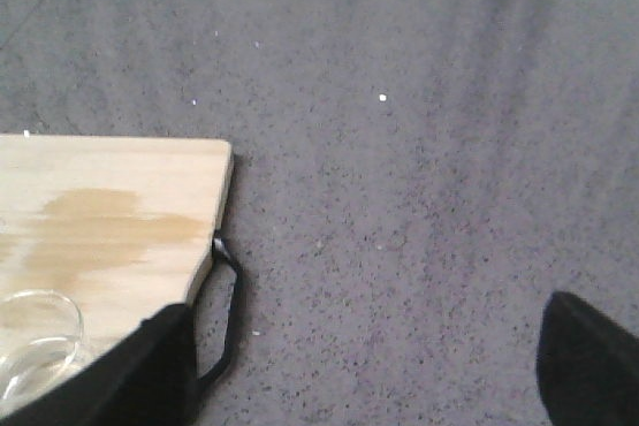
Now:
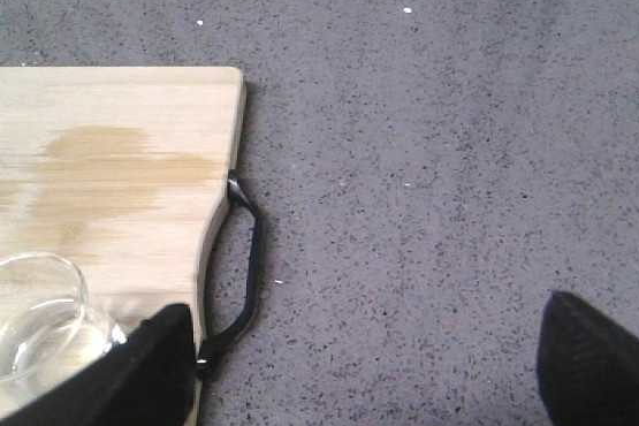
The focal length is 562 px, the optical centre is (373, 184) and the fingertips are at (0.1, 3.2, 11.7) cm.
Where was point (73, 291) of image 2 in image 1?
[67, 331]
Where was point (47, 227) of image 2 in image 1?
[40, 277]
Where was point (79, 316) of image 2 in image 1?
[69, 355]
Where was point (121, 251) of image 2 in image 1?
[108, 300]
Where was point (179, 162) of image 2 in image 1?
[168, 222]
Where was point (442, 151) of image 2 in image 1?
[412, 218]
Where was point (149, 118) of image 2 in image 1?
[142, 182]
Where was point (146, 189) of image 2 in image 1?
[136, 245]
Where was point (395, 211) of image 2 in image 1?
[367, 270]
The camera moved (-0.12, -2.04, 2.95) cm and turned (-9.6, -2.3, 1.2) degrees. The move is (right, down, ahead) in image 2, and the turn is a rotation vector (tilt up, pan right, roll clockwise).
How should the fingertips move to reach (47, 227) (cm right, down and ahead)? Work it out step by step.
Match in image 1: (40, 277)
Lens distortion: small
With the camera's turn undone = (40, 277) rotated by (9.6, 2.3, -1.2) degrees = (75, 187)
Disparity in y = 187 - 227 = -40 px
Pixels from centre = 187 - 184 = 3 px
Depth = (focal length · move down - pixels from centre · move ahead) / disparity = (562 · (-2.04) - 3 · 2.95) / (-40) = (-1146.48 - 8.85) / (-40) = -1155.33 / (-40) = 28.9 cm
Right of the camera ≈ -16.5 cm
Down from the camera ≈ 2.2 cm
From the fingertips = (right, down, depth) - fingertips = (-16.5, 2.2, 28.9) - (0.1, 3.2, 11.7) = (-16.6, -1.0, 17.2) cm
Between the fingers? no
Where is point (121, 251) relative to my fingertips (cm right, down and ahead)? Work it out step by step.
Match in image 1: (108, 300)
Lens distortion: small
With the camera's turn undone = (108, 300) rotated by (9.6, 2.3, -1.2) degrees = (142, 208)
Disparity in y = 208 - 251 = -43 px
Pixels from centre = 208 - 184 = 24 px
Depth = (focal length · move down - pixels from centre · move ahead) / disparity = (562 · (-2.04) - 24 · 2.95) / (-43) = (-1146.48 - 70.8) / (-43) = -1217.28 / (-43) = 28.3 cm
Right of the camera = (x - centre x) · depth / focal length = (121 - 373) · 28.3 / 562 = -12.7 cm
Down from the camera = (y - centre y) · depth / focal length = (251 - 184) · 28.3 / 562 = 3.4 cm
From the fingertips = (right, down, depth) - fingertips = (-12.7, 3.4, 28.3) - (0.1, 3.2, 11.7) = (-12.8, 0.2, 16.6) cm
Between the fingers? no
